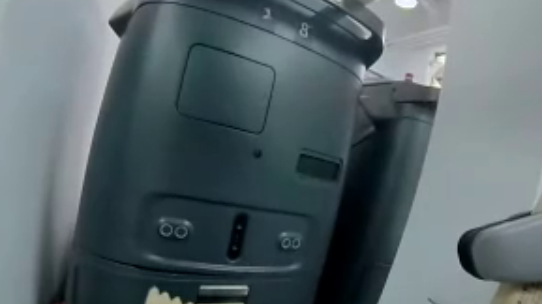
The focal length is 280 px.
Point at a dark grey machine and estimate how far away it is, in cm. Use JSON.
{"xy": [224, 160], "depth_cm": 47.5}
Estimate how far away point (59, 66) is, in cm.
50.0
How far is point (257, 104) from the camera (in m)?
0.48
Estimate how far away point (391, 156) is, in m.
0.81
